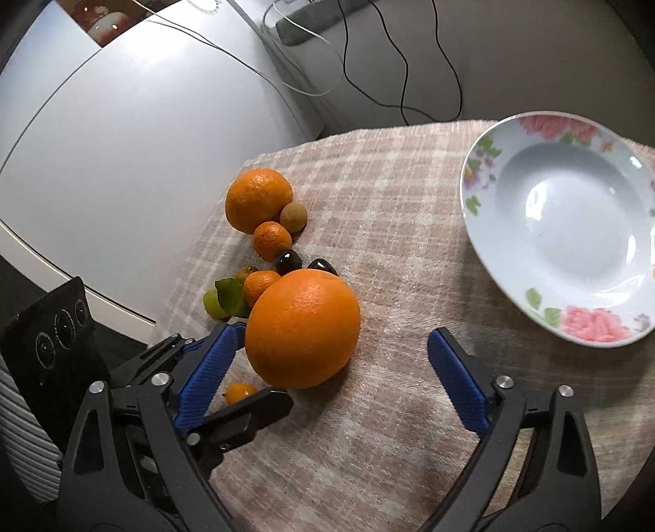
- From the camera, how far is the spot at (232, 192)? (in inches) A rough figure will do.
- Around 9 inches
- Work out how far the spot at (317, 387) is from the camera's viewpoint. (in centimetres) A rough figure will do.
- Around 15 centimetres
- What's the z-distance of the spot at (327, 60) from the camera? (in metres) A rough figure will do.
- Around 0.43 metres
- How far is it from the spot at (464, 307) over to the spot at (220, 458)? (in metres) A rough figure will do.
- Around 0.15 metres
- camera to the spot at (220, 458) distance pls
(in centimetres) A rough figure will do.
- Around 8 centimetres
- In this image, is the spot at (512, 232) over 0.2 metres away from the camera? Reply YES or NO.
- NO
